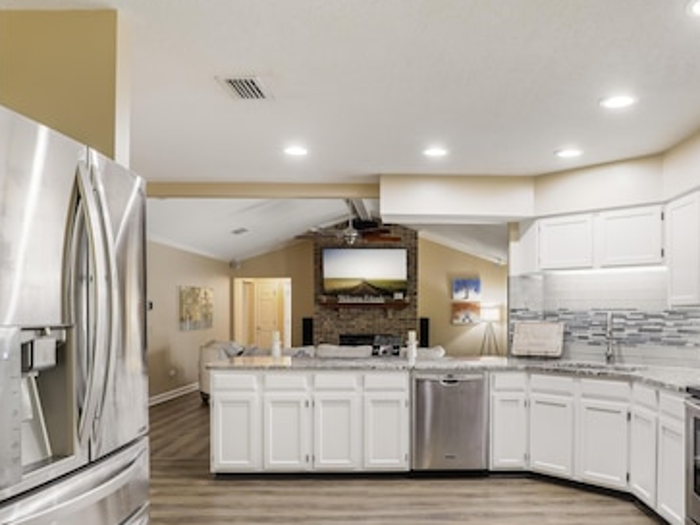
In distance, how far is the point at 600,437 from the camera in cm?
375

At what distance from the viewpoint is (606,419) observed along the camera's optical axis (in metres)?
3.72

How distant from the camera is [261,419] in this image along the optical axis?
14.7 feet

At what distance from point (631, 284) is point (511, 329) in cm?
107

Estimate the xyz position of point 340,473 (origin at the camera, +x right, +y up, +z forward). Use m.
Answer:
(-0.06, -1.65, 4.47)

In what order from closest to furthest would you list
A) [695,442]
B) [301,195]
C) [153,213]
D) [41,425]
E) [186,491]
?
1. [41,425]
2. [695,442]
3. [186,491]
4. [301,195]
5. [153,213]

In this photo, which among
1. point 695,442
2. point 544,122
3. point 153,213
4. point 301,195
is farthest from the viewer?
point 153,213

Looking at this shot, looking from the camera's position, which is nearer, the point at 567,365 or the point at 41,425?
the point at 41,425

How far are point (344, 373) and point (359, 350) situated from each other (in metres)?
1.51

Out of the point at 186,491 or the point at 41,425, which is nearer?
the point at 41,425

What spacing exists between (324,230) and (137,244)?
9.92m

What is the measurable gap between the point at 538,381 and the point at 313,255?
8.66m

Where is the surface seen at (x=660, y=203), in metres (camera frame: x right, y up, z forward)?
(2.20, 0.42, 3.92)

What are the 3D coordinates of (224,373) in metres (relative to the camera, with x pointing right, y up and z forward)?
(-0.92, -0.85, 4.54)

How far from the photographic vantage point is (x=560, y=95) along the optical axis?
3049 millimetres

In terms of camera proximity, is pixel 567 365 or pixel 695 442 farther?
pixel 567 365

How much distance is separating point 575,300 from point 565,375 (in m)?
0.84

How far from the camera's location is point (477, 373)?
172 inches

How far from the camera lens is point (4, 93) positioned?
2.48 m

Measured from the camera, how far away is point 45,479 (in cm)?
156

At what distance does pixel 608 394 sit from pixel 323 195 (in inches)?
117

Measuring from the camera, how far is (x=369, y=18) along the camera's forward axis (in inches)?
93.8

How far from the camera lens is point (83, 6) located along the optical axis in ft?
8.05
